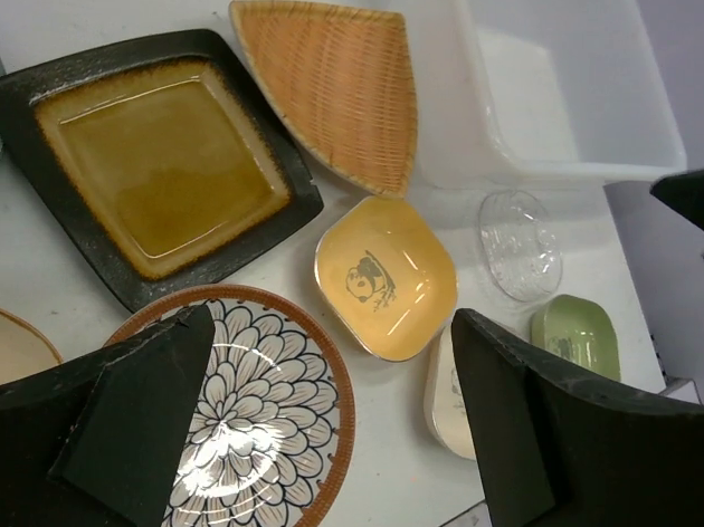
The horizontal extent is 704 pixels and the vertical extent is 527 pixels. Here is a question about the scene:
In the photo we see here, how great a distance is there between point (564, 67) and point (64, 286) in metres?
0.74

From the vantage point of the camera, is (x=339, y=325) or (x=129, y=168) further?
(x=339, y=325)

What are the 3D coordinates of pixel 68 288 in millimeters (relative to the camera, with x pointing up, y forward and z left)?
(-18, 309, 203)

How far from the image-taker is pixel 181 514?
30.6 cm

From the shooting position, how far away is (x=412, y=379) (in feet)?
1.45

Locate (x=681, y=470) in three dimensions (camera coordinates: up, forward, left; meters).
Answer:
(-0.024, 0.051, -0.039)

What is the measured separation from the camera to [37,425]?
0.07 meters

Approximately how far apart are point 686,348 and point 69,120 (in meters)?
0.87

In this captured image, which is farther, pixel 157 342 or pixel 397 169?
pixel 397 169

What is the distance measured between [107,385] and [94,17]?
394mm

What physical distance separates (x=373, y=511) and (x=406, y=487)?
0.04 m

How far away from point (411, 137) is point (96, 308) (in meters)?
0.35

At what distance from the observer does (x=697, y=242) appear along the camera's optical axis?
0.67 m

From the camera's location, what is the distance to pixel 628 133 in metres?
0.63

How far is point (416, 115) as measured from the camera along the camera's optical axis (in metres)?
0.49

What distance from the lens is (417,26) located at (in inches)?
18.73

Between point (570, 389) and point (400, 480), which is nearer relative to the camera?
point (570, 389)

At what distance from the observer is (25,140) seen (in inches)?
11.63

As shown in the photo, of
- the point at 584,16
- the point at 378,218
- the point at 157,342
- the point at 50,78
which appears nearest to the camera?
the point at 157,342

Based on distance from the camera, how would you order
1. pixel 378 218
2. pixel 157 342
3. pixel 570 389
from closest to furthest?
pixel 570 389 < pixel 157 342 < pixel 378 218

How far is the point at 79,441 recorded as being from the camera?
7.8 cm

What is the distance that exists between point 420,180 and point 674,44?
0.49m

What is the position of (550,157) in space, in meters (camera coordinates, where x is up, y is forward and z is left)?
(0.156, 0.649, -0.293)
